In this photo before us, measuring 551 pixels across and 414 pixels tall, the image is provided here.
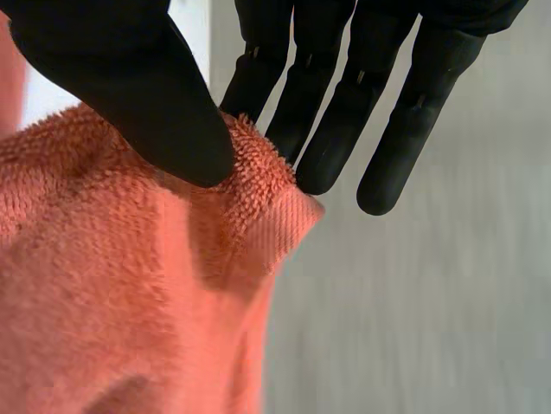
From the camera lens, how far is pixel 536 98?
0.549 metres

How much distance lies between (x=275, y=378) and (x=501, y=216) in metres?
0.435

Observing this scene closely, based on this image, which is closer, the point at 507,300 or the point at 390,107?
the point at 507,300

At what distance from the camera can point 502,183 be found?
0.534m

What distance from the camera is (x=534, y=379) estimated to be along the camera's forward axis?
476 millimetres

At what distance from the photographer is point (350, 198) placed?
0.576 meters

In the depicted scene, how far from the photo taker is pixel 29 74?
26.0 cm

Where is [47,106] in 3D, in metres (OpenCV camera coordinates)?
(-0.186, -0.082, 0.273)

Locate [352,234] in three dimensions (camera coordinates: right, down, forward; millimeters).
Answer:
(127, 45, 564)

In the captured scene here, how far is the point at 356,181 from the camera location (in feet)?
1.900

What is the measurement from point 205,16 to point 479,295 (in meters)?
0.714

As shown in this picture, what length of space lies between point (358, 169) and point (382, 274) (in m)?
0.179

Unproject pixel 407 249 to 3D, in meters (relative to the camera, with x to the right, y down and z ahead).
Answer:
(0.210, 0.068, 0.542)

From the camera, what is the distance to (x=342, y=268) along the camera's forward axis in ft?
1.824

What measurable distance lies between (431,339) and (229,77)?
580mm

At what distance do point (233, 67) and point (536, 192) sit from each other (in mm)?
567

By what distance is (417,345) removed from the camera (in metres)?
0.513

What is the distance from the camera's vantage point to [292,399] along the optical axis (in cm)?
53.2

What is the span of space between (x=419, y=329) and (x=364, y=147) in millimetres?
304
